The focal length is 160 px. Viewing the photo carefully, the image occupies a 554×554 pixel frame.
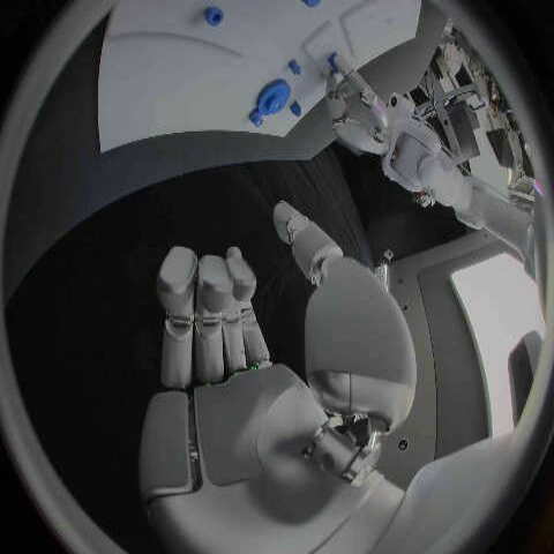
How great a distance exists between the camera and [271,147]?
39.8 centimetres

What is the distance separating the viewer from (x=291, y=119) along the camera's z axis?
298mm

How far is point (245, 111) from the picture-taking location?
201 mm

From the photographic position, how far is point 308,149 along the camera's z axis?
0.595 m

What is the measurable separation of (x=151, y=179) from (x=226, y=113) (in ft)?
0.499

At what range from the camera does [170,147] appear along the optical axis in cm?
17.3

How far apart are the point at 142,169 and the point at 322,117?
1.546 feet

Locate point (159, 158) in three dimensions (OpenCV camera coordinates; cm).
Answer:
(-17.3, -14.5, 17.6)

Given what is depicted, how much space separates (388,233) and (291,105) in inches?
132.44

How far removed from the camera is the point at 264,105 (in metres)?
0.195

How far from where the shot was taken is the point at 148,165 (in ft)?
0.553

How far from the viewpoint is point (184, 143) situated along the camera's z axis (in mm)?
188

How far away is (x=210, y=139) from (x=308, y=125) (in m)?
0.314

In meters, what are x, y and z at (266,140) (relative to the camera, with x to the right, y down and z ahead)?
(-0.016, -0.280, 0.342)

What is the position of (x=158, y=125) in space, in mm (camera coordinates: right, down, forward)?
(-139, -148, 125)

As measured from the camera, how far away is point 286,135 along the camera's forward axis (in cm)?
37.5

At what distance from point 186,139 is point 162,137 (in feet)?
0.143
